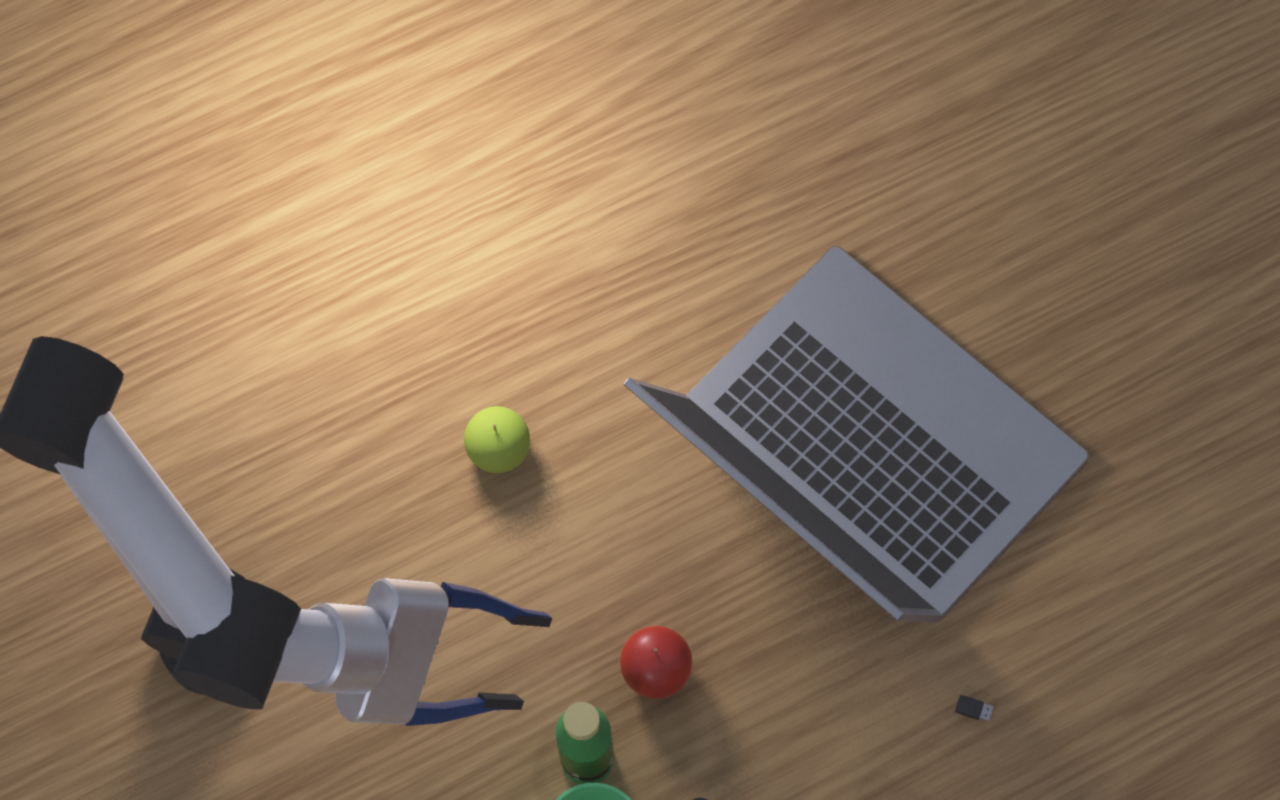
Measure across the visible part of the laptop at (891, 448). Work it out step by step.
True span ≈ 31.4 cm
Edge pixels: (751, 328), (1007, 548)
Span in the image = √((1007 − 751)² + (548 − 328)²) = 338 px
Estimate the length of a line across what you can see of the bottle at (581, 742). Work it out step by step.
True span ≈ 4.6 cm
Edge pixels: (558, 746), (611, 739)
Span in the image = √((611 − 558)² + (746 − 739)²) = 53 px
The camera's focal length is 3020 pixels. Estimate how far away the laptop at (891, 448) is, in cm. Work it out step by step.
Depth = focal length × true span ÷ span in the image = 3020 × 31.4 ÷ 338 = 280.6 cm
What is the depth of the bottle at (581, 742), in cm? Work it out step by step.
Depth = focal length × true span ÷ span in the image = 3020 × 4.6 ÷ 53 = 262.1 cm
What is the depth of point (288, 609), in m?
2.197
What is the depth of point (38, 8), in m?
2.954
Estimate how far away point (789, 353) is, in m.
2.796
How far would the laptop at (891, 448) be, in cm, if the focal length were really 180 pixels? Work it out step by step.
Depth = focal length × true span ÷ span in the image = 180 × 31.4 ÷ 338 = 16.7 cm
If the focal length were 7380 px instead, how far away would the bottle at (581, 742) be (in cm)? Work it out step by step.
Depth = focal length × true span ÷ span in the image = 7380 × 4.6 ÷ 53 = 640.5 cm
